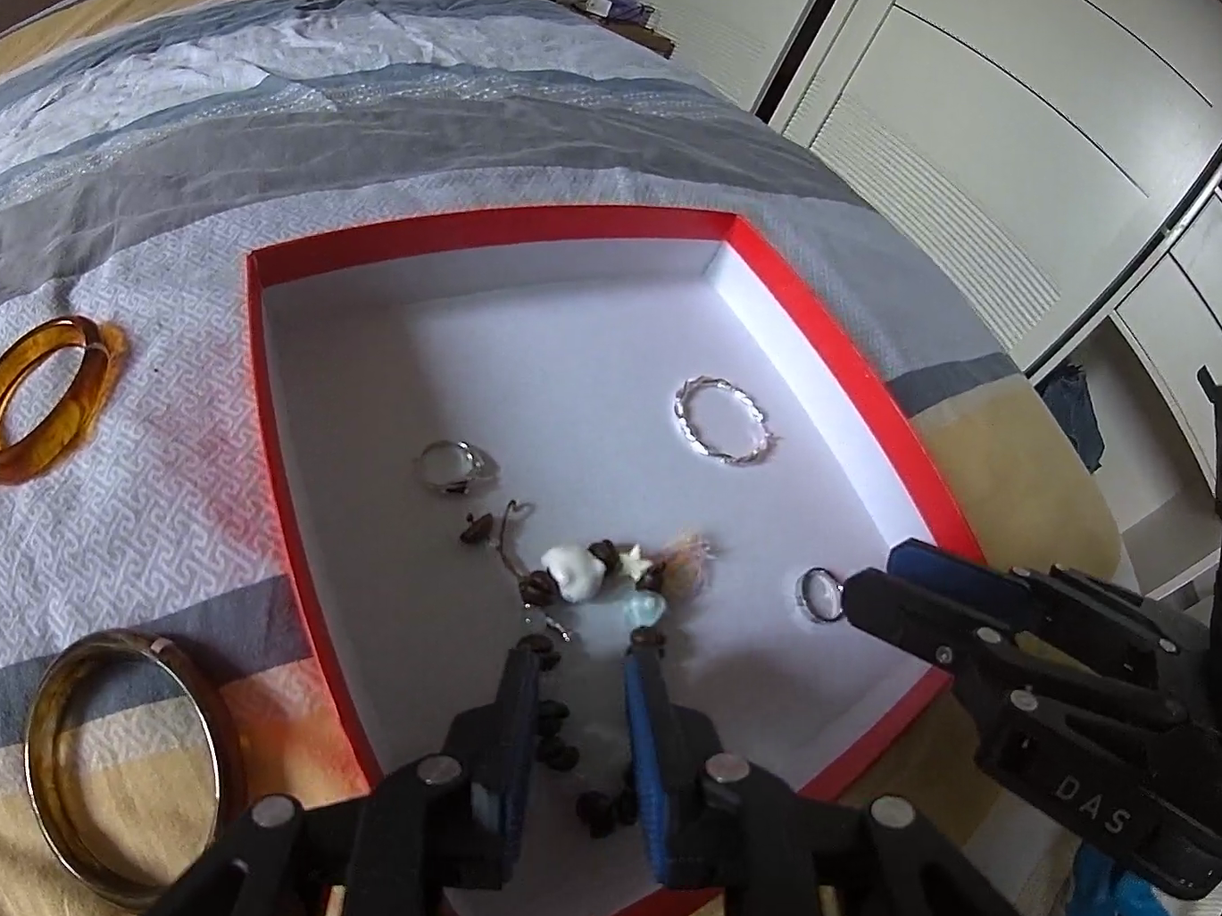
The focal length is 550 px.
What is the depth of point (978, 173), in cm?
71.0
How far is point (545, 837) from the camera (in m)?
0.119
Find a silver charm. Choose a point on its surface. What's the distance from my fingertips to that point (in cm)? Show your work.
Where the fingertips would meet: at (581, 664), depth: about 13.1 cm
Silver charm: at (696, 386), depth: about 20.5 cm
Ahead = object depth - fingertip depth = 20.5 - 13.1 = 7.4 cm
Right of the fingertips: about 4.4 cm
Down from the fingertips: about -8.7 cm
Straight-line distance = sqrt(ahead^2 + right^2 + down^2) = sqrt(7.4^2 + 4.4^2 + (-8.7)^2) = 12.2 cm
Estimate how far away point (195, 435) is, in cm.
13.8
